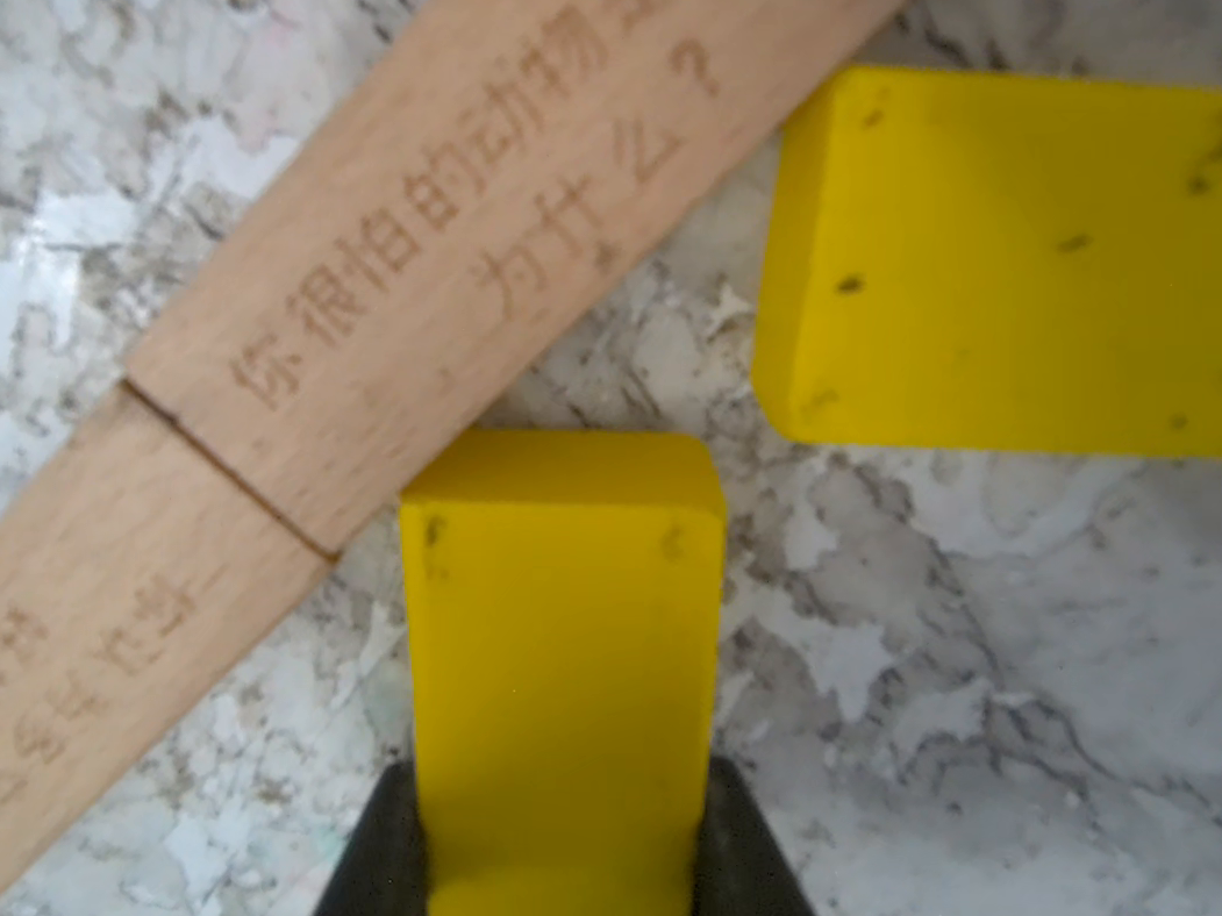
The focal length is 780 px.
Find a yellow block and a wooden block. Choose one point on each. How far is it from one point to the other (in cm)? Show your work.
Yellow block: pixel (1063, 264), depth ≈ 6.6 cm
Wooden block: pixel (133, 573), depth ≈ 7.2 cm
Offset across the image ≈ 8.6 cm
Depth offset = 7.2 - 6.6 = 0.6 cm
Total distance = √(offset across the image² + depth offset²) = √(8.6² + 0.6²) = 8.6 cm
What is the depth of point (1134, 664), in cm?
9.6
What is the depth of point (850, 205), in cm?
6.5
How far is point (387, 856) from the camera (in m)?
0.07
